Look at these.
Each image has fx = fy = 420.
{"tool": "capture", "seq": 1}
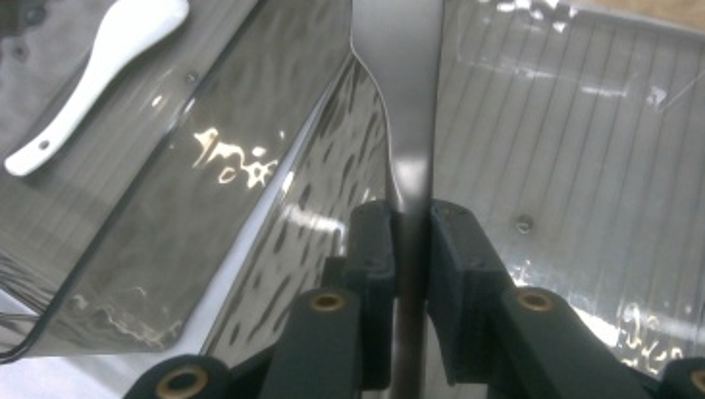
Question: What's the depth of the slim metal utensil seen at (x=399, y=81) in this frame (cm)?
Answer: 8.0 cm.

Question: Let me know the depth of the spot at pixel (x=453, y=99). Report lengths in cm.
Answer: 21.1 cm.

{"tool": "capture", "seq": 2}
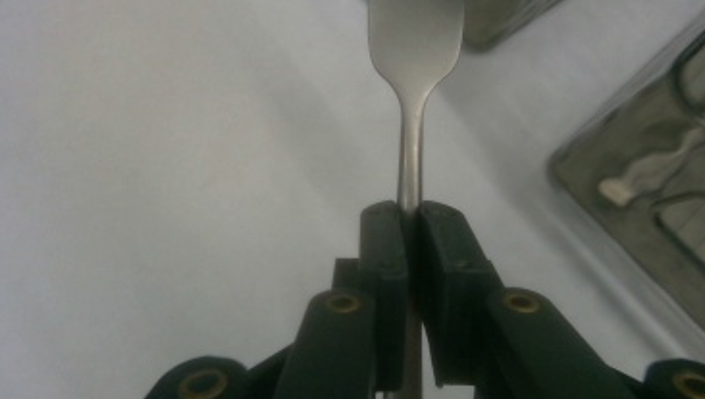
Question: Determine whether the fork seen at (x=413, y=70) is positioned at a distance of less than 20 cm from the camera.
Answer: Yes.

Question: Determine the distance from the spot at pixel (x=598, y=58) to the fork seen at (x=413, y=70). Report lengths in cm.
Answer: 15.3 cm.

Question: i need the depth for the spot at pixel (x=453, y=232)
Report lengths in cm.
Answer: 8.3 cm.

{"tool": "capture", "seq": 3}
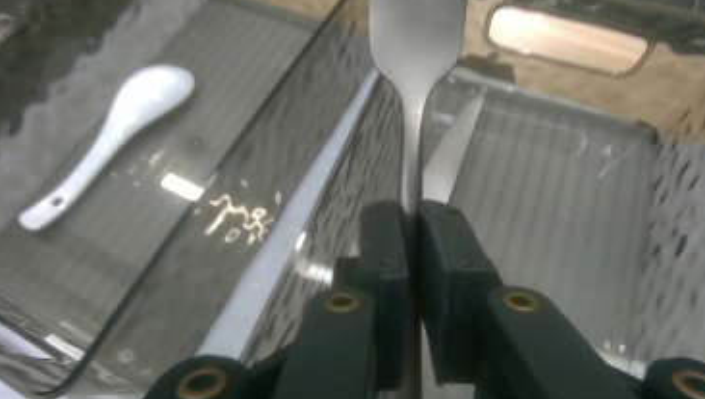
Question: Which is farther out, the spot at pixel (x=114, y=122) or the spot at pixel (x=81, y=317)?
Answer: The spot at pixel (x=114, y=122).

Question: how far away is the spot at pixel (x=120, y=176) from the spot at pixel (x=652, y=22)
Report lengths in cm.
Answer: 30.6 cm.

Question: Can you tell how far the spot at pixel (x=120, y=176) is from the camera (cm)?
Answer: 26.5 cm.

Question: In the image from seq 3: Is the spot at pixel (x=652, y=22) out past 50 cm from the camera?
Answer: No.

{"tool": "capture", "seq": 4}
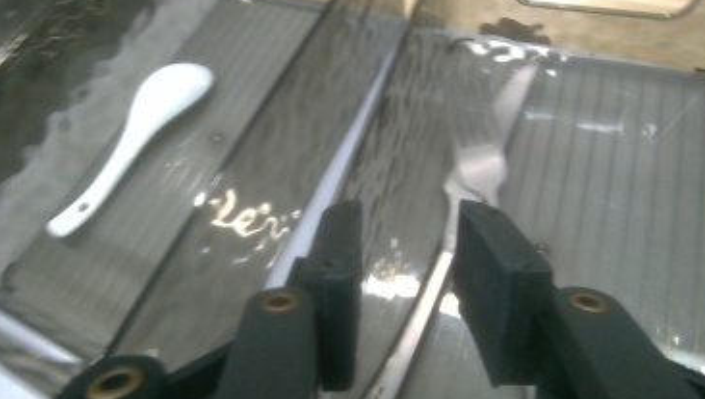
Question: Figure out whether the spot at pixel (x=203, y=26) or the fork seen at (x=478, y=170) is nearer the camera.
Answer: The fork seen at (x=478, y=170).

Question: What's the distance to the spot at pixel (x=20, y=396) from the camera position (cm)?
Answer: 21.4 cm.

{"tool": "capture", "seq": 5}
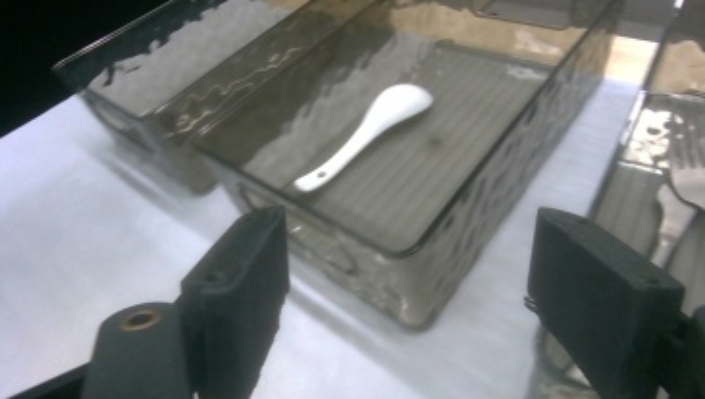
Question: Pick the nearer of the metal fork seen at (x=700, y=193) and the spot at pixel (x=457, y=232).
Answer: The spot at pixel (x=457, y=232).

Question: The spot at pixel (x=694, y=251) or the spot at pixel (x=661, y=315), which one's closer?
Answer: The spot at pixel (x=661, y=315).

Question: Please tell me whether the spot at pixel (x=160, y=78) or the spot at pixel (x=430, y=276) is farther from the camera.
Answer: The spot at pixel (x=160, y=78).

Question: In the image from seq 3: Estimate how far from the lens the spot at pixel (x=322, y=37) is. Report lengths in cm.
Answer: 20.5 cm.

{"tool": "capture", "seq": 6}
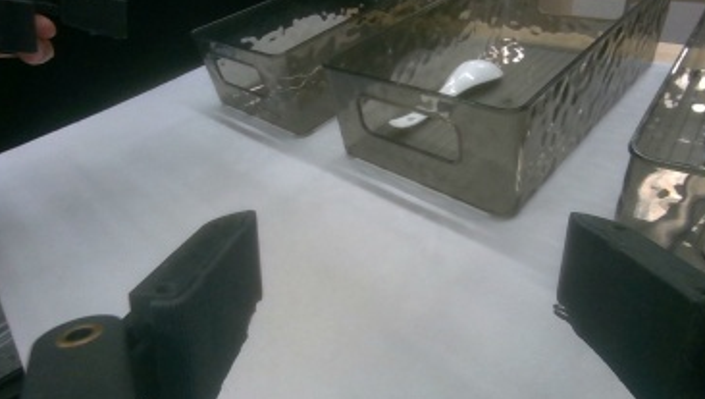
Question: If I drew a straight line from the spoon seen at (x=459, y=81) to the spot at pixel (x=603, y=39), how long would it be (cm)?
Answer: 13.1 cm.

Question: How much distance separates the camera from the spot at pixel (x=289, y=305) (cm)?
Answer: 23.6 cm.

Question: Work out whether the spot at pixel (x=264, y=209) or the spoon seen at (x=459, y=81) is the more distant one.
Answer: The spoon seen at (x=459, y=81).

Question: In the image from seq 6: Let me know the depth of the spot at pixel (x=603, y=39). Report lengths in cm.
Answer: 25.1 cm.

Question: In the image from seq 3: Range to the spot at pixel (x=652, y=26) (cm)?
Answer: 19.9 cm.

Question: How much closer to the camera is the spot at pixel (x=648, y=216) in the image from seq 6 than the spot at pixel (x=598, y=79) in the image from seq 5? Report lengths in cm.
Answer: 12.6 cm.

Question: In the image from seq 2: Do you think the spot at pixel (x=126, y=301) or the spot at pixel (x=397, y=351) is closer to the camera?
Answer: The spot at pixel (x=397, y=351).

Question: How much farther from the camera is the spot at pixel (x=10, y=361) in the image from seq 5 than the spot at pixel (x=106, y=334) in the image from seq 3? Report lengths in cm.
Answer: 11.2 cm.

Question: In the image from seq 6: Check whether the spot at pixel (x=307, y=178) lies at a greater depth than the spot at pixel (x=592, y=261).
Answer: Yes.

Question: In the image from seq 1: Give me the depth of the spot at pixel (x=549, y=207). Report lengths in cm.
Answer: 18.5 cm.

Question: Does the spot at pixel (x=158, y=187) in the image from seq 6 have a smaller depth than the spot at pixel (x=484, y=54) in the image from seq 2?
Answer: No.

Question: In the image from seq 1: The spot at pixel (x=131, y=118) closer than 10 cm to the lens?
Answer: No.

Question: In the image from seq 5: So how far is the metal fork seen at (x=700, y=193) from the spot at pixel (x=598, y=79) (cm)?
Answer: 11.0 cm.

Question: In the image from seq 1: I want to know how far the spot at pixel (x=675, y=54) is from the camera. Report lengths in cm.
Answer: 20.1 cm.

